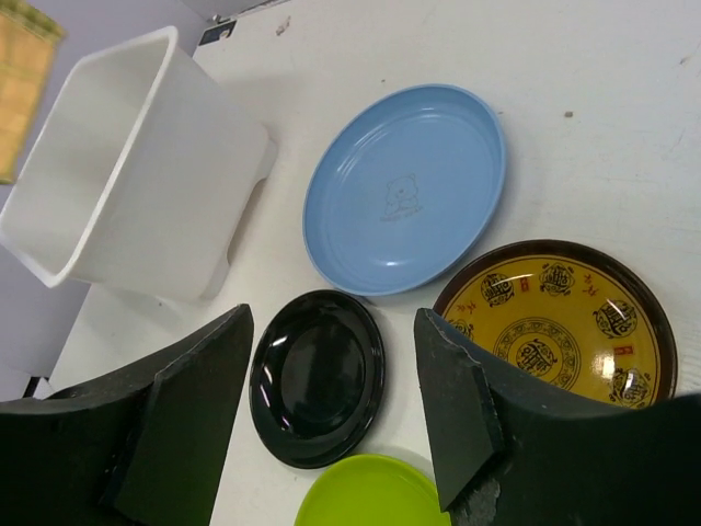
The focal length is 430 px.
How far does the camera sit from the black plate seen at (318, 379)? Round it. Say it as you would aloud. Thirty-eight centimetres.
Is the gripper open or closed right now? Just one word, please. Open
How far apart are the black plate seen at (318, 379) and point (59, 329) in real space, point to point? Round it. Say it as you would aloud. Sixty-three centimetres.
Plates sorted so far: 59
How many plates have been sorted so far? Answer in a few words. 59 plates
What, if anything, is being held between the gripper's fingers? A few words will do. Nothing is being held
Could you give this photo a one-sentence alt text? A gripper's dark fingers reach over a white table with several colorful plates and a white bin.
